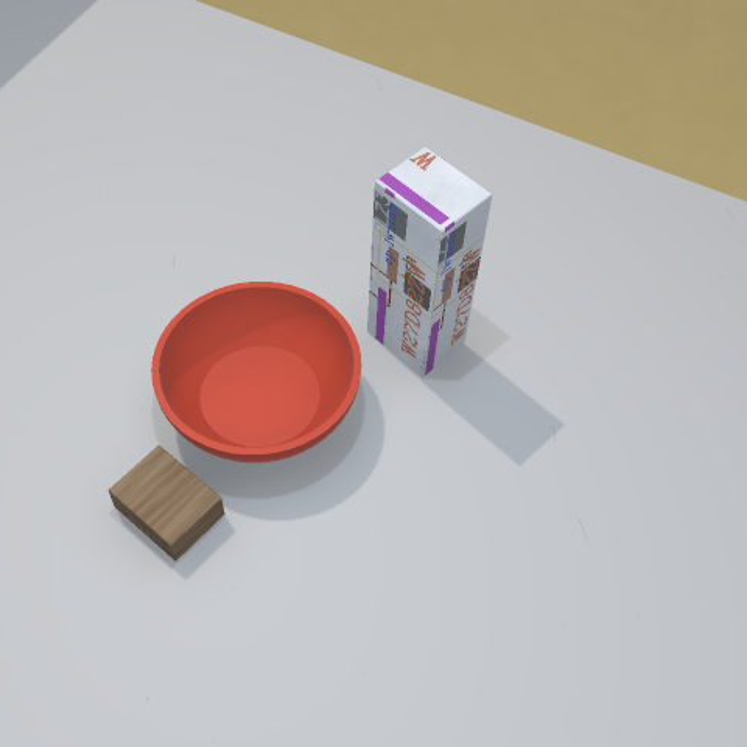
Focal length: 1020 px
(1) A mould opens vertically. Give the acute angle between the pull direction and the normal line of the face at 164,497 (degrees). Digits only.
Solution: 0
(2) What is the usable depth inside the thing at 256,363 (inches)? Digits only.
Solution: 1.5
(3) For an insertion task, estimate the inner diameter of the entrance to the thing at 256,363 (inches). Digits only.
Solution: 5.0
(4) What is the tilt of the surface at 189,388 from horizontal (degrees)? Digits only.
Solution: 43
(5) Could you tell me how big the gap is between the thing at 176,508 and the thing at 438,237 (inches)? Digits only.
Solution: 6.6
